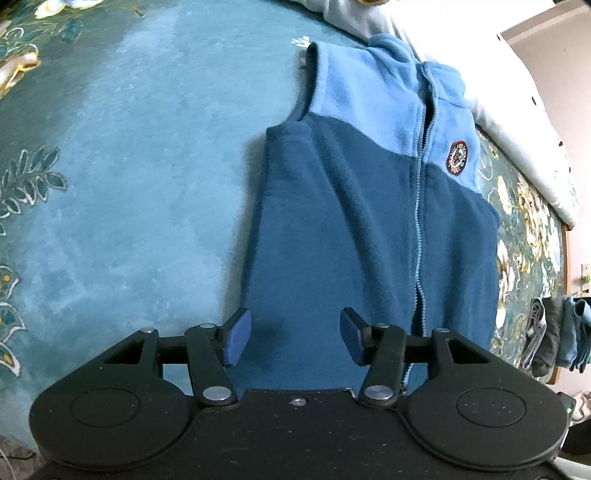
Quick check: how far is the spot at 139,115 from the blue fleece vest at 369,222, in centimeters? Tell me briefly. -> It's about 24.1 centimeters.
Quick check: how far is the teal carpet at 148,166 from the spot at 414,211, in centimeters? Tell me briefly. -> It's about 28.2 centimeters.
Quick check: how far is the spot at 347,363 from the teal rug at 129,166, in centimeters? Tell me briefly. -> It's about 25.5 centimeters.
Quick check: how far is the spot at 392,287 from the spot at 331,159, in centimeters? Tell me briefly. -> It's about 13.7 centimeters.
